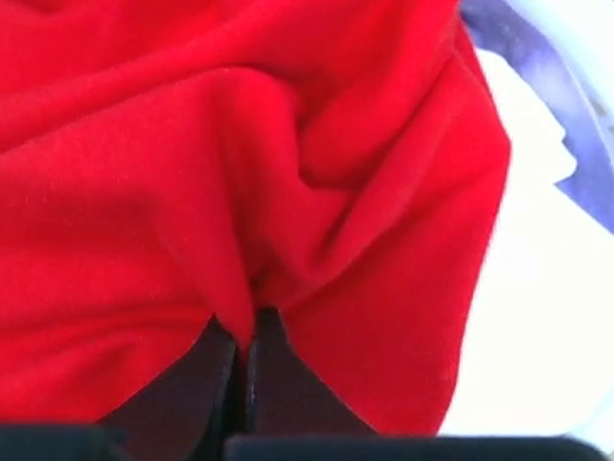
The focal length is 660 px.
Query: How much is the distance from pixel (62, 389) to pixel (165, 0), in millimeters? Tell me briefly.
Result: Somewhere around 90 mm.
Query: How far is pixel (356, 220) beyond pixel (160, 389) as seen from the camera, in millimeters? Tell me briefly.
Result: About 39 mm further away.
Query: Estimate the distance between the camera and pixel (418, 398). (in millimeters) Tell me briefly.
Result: Somewhere near 147 mm.
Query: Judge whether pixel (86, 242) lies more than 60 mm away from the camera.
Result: Yes.
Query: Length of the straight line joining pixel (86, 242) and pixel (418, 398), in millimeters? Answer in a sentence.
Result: I get 80 mm.
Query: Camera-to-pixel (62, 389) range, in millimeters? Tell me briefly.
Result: Close to 144 mm.
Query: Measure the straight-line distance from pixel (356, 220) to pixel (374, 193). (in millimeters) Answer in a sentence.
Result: I'd say 6 mm.
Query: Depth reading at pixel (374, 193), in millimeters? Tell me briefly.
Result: Maybe 131 mm.
